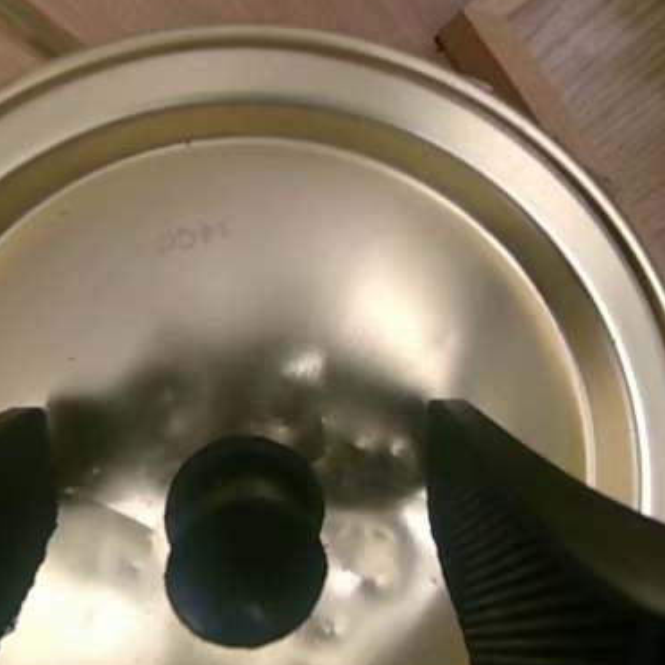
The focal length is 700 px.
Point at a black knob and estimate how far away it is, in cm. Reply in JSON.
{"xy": [244, 538], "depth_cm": 9.9}
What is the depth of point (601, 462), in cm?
13.6
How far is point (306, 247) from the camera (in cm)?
12.7
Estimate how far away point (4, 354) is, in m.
0.13
